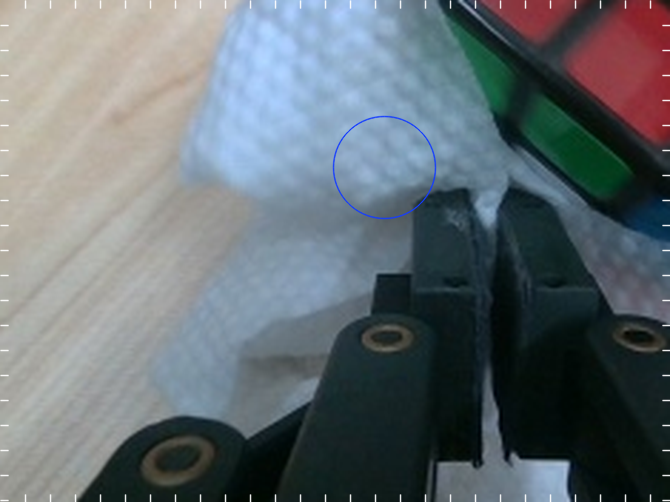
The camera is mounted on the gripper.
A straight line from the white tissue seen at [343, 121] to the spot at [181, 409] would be 6 centimetres long.
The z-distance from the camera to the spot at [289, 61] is 9 centimetres.
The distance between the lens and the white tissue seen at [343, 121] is 9 centimetres.
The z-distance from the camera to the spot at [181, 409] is 11 centimetres.
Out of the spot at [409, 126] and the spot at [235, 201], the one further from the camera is the spot at [235, 201].
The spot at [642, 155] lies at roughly 7 centimetres from the camera.
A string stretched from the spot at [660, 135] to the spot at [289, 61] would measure 5 centimetres.
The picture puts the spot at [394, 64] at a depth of 8 centimetres.
